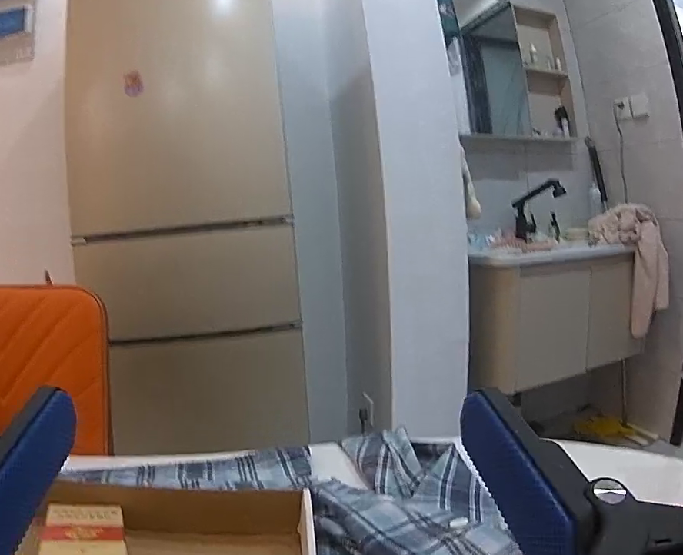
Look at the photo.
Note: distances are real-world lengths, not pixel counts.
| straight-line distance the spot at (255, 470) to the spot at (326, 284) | 124 centimeters. |
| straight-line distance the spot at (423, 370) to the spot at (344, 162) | 69 centimeters. |
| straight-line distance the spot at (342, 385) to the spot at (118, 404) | 88 centimeters. |
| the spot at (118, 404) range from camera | 100 centimeters. |
